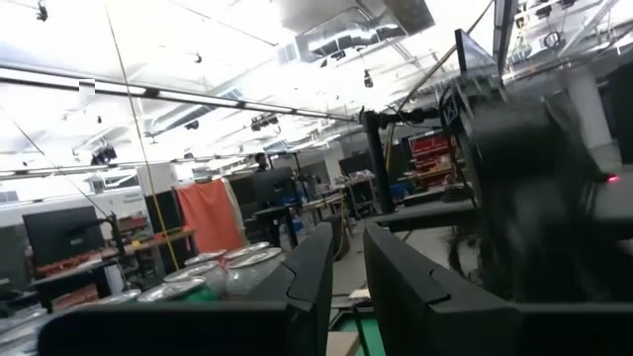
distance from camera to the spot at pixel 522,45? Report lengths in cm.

519.3

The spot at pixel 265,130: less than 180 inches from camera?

no

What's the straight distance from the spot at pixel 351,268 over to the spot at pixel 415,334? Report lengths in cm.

399.6

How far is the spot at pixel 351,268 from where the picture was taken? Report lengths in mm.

3904

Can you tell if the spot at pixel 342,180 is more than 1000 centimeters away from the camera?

no

